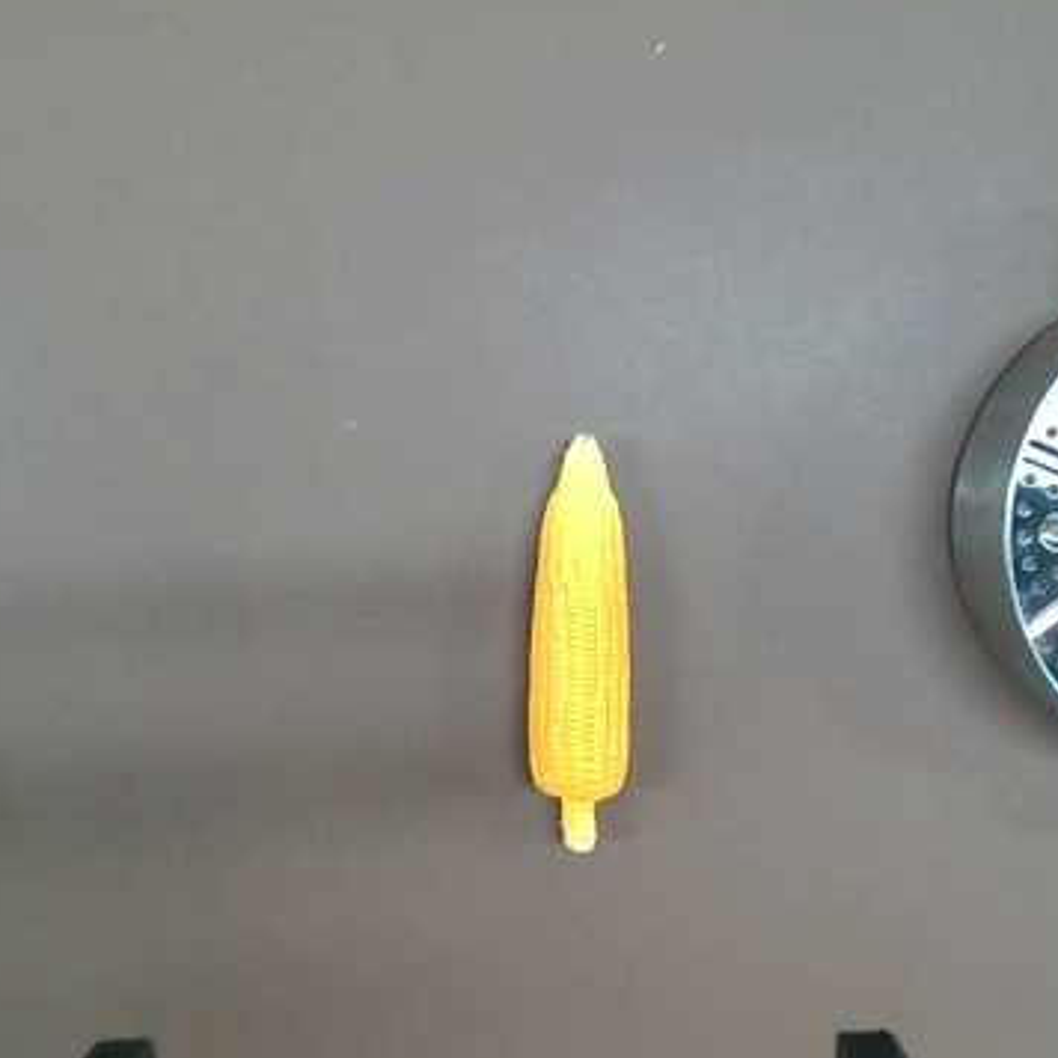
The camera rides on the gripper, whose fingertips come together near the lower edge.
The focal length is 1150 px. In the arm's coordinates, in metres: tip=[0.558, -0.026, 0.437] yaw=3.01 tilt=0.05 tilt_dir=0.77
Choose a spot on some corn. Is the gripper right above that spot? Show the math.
Corn: pixel (581, 652)
Going straight down, the gripper lands at: (572, 634)
Offset right in the picture ~ 0.003 m
Offset up in the picture ~ -0.008 m
Picture right, in the arm's axes = (cos(yaw), sin(yaw)) = (cos(3.01), sin(3.01)) = (-0.991, 0.131)
Picture up, in the arm's axes = (-sin(yaw), cos(yaw)) = (-0.131, -0.991)
Move = offset right * picture right + offset up * picture up = 0.003 * (-0.991, 0.131) + (-0.008) * (-0.131, -0.991) = (-0.002, 0.008) m
New position = tip + move = (0.558, -0.026) + (-0.002, 0.008) = (0.556, -0.018) m
Length of the move = sqrt((-0.002)**2 + 0.008**2) = 0.008 m
Lined up (within 0.02 m)? 0.008 < 0.02, so yes
